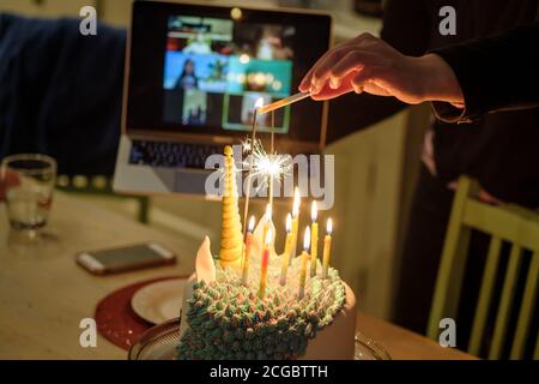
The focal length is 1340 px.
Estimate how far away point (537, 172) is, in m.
2.068
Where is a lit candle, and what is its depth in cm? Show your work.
Position in the image: (295, 222)
Edge pixels: (289, 264), (296, 187)
Apparent size = √((296 − 289)² + (264 − 187)²) = 77 px
Actual size ≈ 8.2 cm
Depth = focal length × actual size / apparent size = 1340 × 8.2 / 77 = 142.7 cm
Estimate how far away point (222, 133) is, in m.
2.036
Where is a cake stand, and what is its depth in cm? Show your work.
Position in the image: (169, 340)
Edge pixels: (135, 342), (389, 357)
Apparent size = √((389 − 135)² + (357 − 342)²) = 254 px
Actual size ≈ 27.4 cm
Depth = focal length × actual size / apparent size = 1340 × 27.4 / 254 = 144.6 cm
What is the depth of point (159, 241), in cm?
204.5
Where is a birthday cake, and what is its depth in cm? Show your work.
Position in the image: (265, 294)
Edge pixels: (195, 263), (353, 337)
Apparent size = √((353 − 195)² + (337 − 263)²) = 174 px
Actual size ≈ 18.0 cm
Depth = focal length × actual size / apparent size = 1340 × 18.0 / 174 = 138.6 cm
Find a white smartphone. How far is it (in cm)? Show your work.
Position in the image: (125, 258)
Edge pixels: (77, 262), (175, 255)
Apparent size = √((175 − 77)² + (262 − 255)²) = 98 px
Actual size ≈ 14.2 cm
Depth = focal length × actual size / apparent size = 1340 × 14.2 / 98 = 194.2 cm
